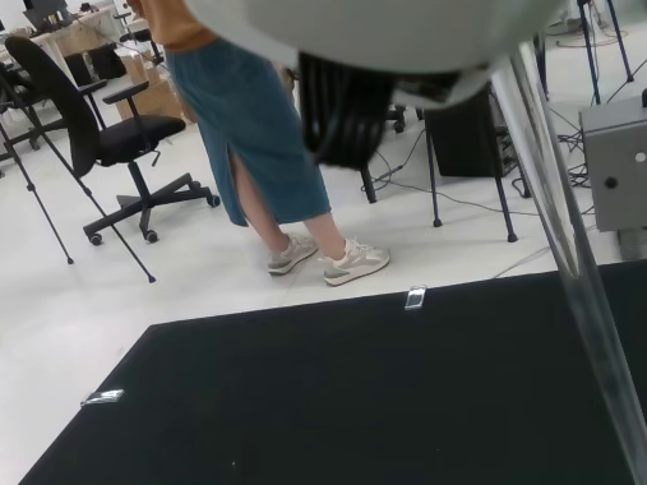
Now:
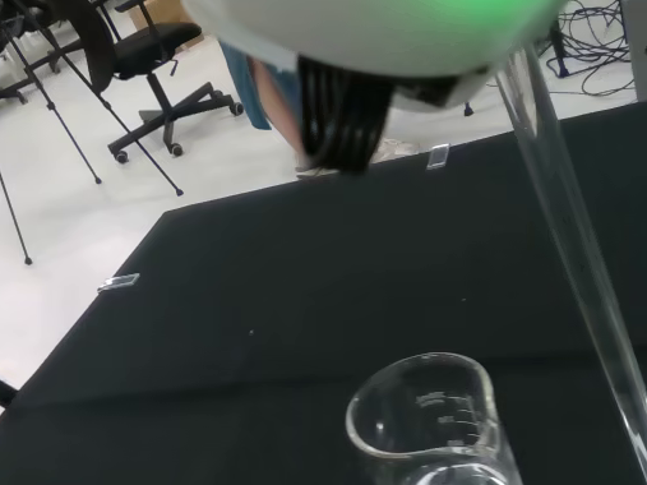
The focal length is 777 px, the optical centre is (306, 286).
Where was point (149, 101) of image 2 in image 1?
[128, 188]
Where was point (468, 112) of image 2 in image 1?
[438, 224]
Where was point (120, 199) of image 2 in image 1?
[91, 282]
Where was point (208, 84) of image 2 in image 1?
[187, 175]
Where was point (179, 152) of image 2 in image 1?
[154, 239]
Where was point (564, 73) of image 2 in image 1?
[528, 194]
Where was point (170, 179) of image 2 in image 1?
[143, 265]
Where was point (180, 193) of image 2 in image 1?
[152, 280]
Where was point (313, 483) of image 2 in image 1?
out of view
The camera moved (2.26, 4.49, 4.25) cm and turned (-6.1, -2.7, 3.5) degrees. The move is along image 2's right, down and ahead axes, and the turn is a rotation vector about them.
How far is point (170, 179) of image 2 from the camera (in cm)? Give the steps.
Match in image 1: (143, 265)
Lens distortion: small
With the camera's turn undone = (143, 265) rotated by (6.1, 2.7, -3.5) degrees = (176, 191)
Parallax in y = 191 − 179 = 12 px
Pixels from centre = 191 − 286 = -95 px
Depth = (focal length × move down − pixels from centre × move ahead) / parallax = (777 × 4.49 − (-95) × 4.25) / 12 = (3488.73 − (-403.75)) / 12 = 3892.48 / 12 = 324.4 cm
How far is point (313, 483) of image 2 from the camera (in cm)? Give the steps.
Match in image 1: out of view, so can't triangulate
Depth by eye ≈ 47.3 cm
